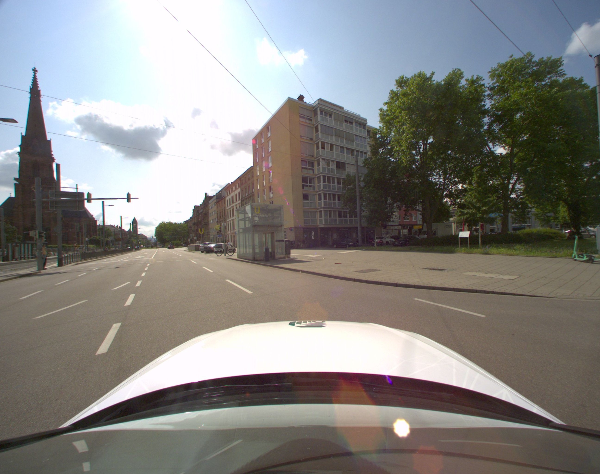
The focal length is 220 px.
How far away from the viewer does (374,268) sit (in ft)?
35.6

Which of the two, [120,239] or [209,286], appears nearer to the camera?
[209,286]

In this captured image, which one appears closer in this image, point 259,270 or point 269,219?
point 259,270

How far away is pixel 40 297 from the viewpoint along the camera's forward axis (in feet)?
24.3

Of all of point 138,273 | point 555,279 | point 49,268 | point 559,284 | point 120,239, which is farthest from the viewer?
point 120,239

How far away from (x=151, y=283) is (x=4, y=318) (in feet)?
12.3

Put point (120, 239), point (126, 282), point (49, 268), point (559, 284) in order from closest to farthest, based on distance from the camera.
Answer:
point (559, 284), point (126, 282), point (49, 268), point (120, 239)

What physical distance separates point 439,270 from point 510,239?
22105 mm

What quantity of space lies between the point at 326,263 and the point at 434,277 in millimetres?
6223

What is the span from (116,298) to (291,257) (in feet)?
45.8

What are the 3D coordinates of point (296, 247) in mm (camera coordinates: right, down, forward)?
(-1212, 1685, 33824)

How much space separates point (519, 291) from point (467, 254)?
9.46 m

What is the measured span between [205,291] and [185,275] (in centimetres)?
446

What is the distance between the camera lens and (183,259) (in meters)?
22.1

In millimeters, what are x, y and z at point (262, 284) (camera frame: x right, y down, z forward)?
(-1565, 1785, 8346)

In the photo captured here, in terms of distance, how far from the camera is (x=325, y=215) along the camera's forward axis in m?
35.4

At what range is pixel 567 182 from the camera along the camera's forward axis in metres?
21.8

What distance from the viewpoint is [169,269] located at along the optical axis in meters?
14.1

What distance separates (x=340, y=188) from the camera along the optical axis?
1467 inches

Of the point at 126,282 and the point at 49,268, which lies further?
the point at 49,268

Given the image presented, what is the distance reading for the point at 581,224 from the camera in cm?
2670

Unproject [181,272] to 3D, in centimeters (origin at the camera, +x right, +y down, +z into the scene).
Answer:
(-660, 196, 1211)

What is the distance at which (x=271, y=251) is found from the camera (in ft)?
59.6
